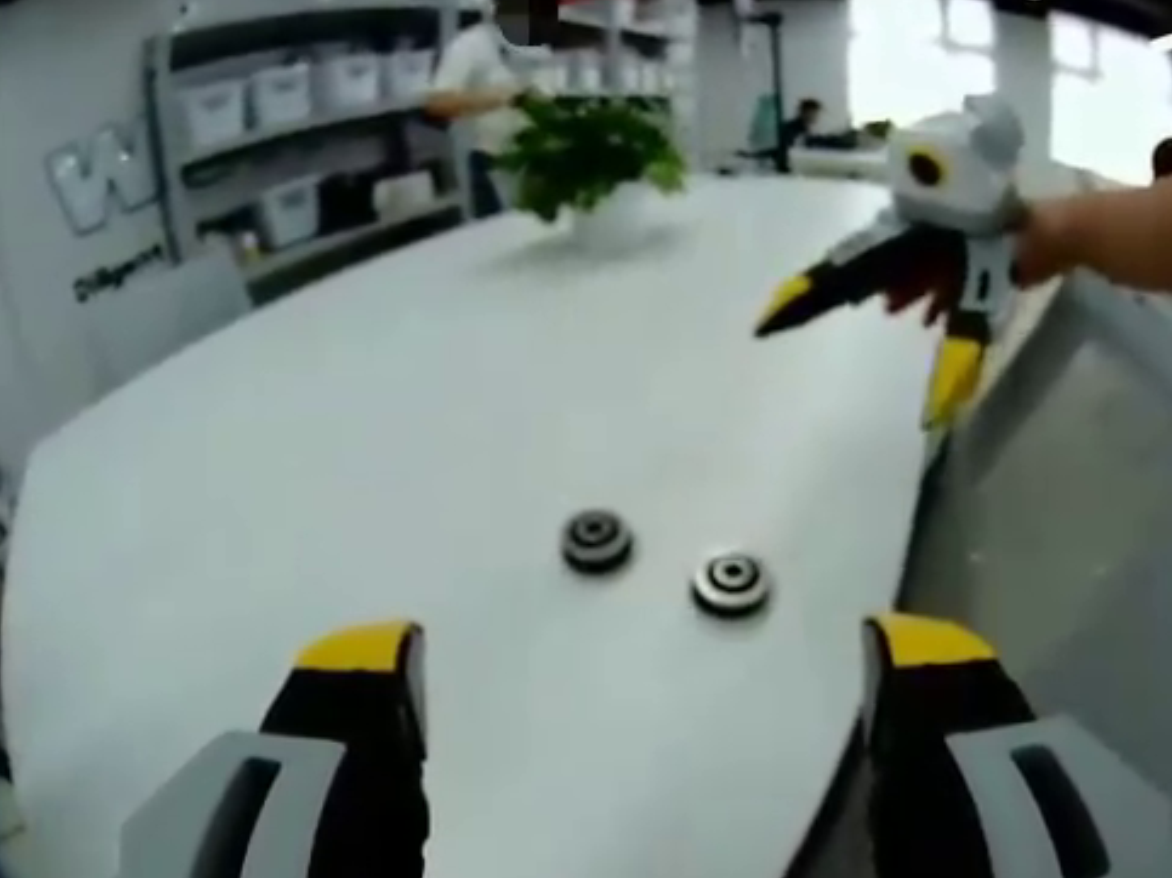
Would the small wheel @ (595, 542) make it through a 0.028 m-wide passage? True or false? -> false
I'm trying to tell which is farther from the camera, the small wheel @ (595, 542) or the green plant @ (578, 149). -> The green plant lies farther out.
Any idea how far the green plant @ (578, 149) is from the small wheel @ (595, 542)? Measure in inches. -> My estimate is 28.3 in.
